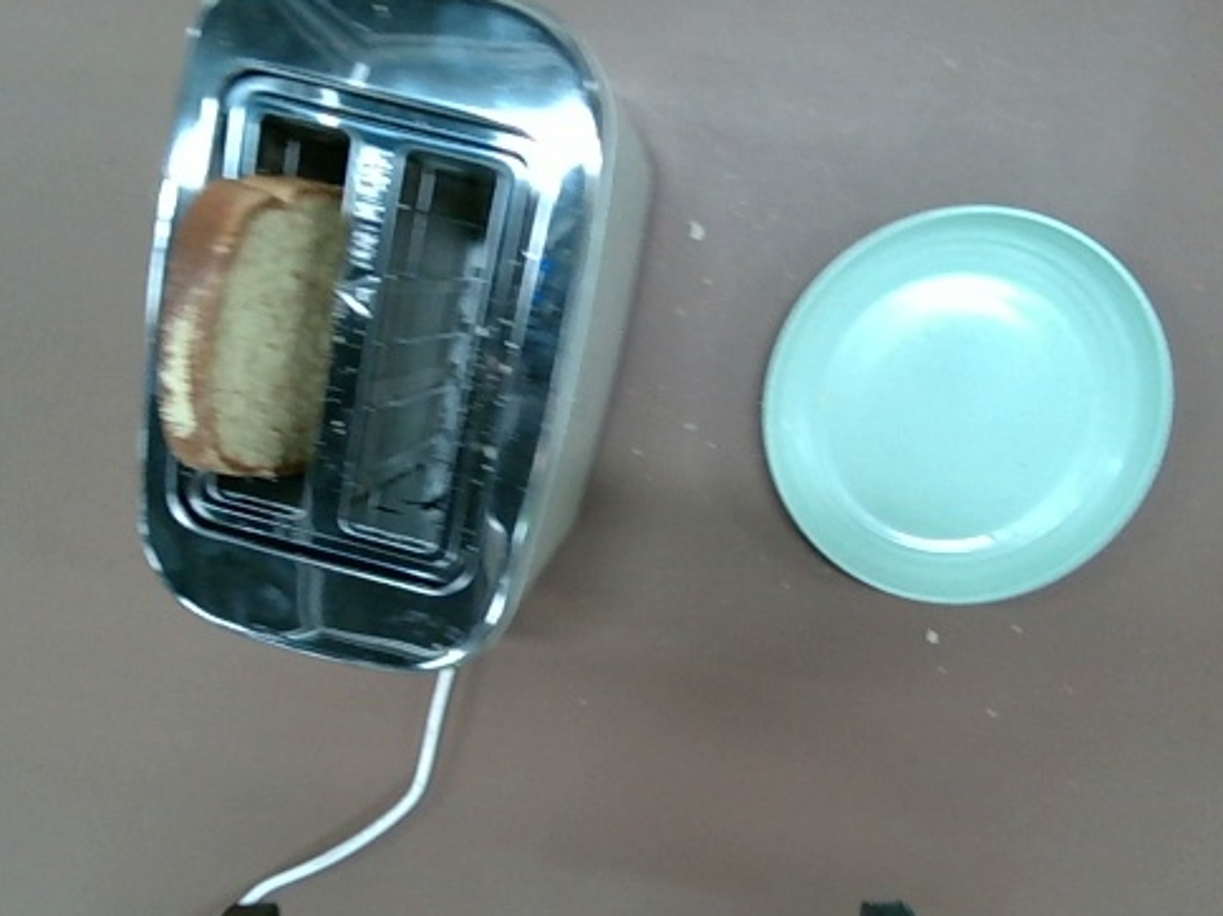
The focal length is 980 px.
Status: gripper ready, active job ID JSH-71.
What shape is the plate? The plate is round.
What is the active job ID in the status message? The active job ID is JSH-71.
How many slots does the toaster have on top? Two slots
Before I do anything, I need to know how wide the pale green plate at (972,405) is. I need it in millimeters. 202
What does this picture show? A shiny metal-topped toaster with a piece of bread in it sits on a brownish surface next to an empty pale green plate, with a few crumbs scattered around.
